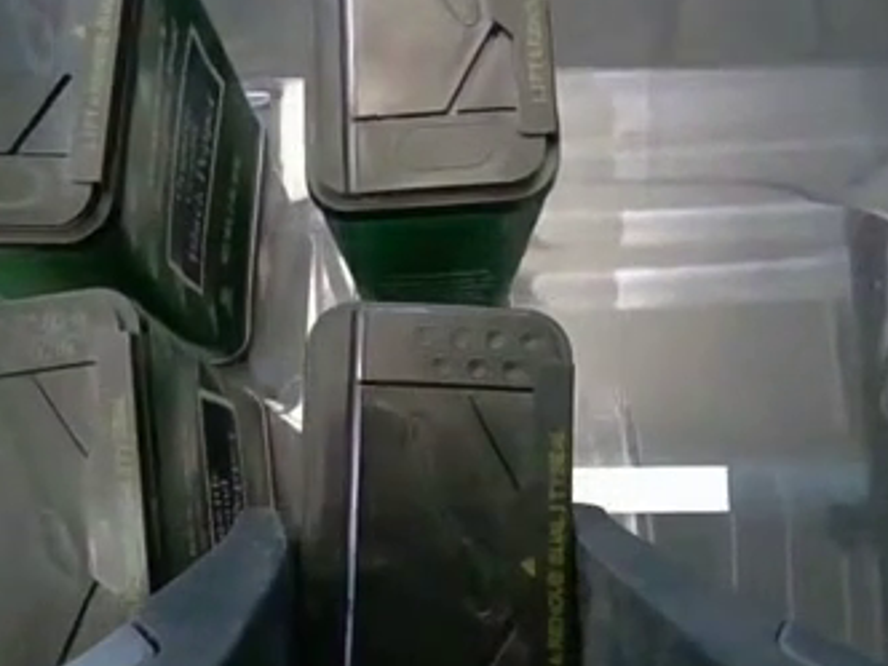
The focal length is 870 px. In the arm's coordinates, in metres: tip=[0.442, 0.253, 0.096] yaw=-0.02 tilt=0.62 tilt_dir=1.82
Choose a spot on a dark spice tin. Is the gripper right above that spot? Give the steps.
Dark spice tin: pixel (434, 571)
Going straight down, the gripper lands at: (422, 556)
Gap right in the image ≈ 0.003 m
Gap up in the image ≈ -0.003 m
Image right, in the arm's axes = (cos(yaw), sin(yaw)) = (cos(-0.02), sin(-0.02)) = (1.000, -0.020)
Image up, in the arm's axes = (-sin(yaw), cos(yaw)) = (0.020, 1.000)
Move = gap right × image right + gap up × image up = 0.003 × (1.000, -0.020) + (-0.003) × (0.020, 1.000) = (0.003, -0.003) m
Target = tip + move = (0.442, 0.253) + (0.003, -0.003) = (0.445, 0.250) m
Distance to move = √(0.003² + (-0.003)²) = 0.004 m
Lined up (within 0.02 m)? 0.004 < 0.02, so yes
